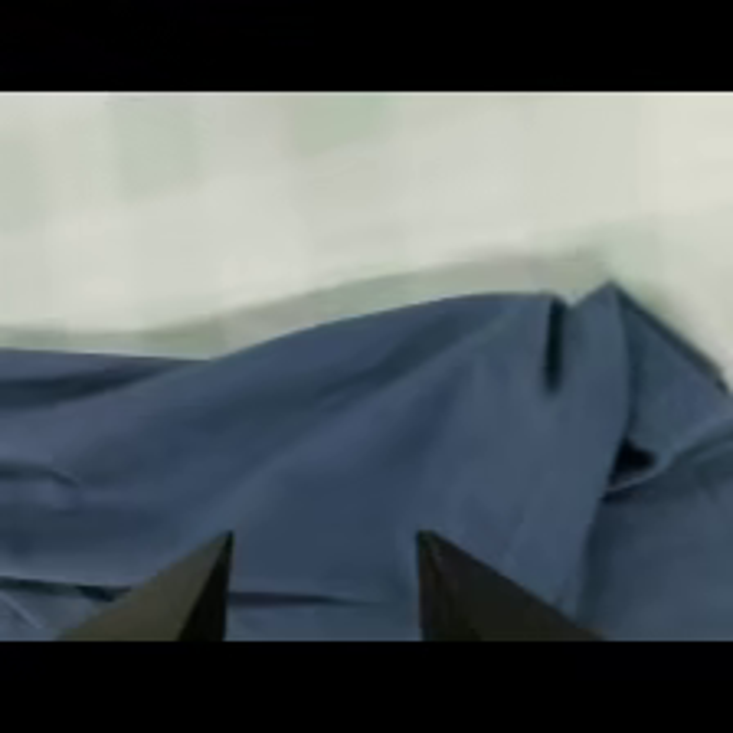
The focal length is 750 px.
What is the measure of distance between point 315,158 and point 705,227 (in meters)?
0.135

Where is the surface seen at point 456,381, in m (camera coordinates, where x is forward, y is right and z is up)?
(0.269, 0.050, 0.009)

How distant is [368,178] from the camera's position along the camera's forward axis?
27.5 centimetres

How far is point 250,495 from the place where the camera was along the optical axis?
304 mm

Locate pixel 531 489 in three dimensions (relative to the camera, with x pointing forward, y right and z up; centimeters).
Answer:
(26.5, 7.6, -2.9)

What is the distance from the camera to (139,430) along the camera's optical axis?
0.316 metres

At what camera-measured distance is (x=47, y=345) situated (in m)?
0.350

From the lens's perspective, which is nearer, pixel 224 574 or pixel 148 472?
pixel 224 574

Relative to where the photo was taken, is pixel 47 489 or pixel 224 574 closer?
pixel 224 574

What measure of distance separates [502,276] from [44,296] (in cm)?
20.9

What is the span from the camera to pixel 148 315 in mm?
326

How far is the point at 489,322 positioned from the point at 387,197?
0.059 metres

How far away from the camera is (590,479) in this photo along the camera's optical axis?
257 millimetres

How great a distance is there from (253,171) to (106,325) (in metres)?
0.099

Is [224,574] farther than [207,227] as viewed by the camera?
No

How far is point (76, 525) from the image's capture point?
338 mm

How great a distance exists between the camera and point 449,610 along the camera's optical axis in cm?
16.5

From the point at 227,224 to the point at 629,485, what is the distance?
18.1cm

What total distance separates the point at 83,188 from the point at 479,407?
19.5 cm

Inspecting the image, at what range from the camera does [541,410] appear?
0.858ft

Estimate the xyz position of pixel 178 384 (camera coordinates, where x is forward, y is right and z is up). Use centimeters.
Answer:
(30.6, -5.7, 0.9)
